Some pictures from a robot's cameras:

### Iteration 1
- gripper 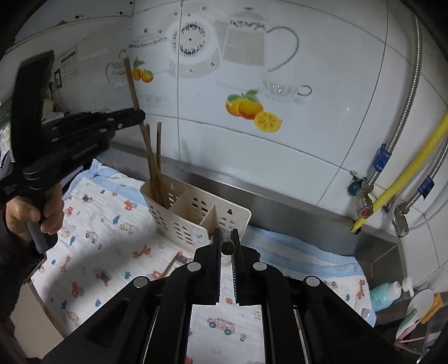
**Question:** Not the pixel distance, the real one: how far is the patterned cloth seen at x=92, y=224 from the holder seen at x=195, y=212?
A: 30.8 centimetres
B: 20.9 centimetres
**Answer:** A

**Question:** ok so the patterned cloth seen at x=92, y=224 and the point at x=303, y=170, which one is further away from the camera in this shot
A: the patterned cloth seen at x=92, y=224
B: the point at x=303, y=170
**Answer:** A

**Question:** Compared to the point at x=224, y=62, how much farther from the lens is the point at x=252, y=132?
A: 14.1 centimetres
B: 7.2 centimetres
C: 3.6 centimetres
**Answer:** B

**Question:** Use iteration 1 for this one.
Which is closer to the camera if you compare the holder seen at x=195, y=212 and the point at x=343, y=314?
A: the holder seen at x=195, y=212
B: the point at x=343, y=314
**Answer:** B


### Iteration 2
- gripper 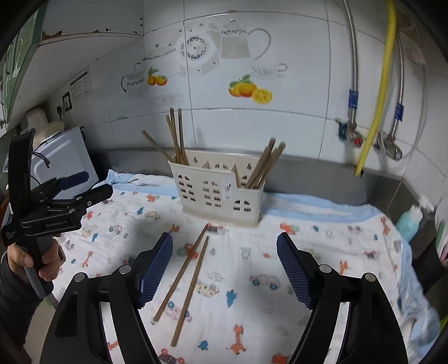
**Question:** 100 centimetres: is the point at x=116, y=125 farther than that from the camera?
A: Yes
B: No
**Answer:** B

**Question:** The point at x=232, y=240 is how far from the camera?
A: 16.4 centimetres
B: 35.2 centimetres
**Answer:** B

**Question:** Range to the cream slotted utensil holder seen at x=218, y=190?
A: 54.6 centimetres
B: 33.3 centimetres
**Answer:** B

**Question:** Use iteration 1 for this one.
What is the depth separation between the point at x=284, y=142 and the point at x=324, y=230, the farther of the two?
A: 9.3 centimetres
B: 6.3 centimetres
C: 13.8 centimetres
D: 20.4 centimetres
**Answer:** B

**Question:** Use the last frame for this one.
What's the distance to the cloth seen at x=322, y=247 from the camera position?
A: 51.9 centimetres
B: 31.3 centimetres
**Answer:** B

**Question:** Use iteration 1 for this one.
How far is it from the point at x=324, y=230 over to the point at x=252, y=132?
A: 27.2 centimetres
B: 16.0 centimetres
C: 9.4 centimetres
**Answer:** A

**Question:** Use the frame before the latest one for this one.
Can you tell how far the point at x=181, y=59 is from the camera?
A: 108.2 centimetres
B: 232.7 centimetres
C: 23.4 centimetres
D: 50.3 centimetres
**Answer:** C

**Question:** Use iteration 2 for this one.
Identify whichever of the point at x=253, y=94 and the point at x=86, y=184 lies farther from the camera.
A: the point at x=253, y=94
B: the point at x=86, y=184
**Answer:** B

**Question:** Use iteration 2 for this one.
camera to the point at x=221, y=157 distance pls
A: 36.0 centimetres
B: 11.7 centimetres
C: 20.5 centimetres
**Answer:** A

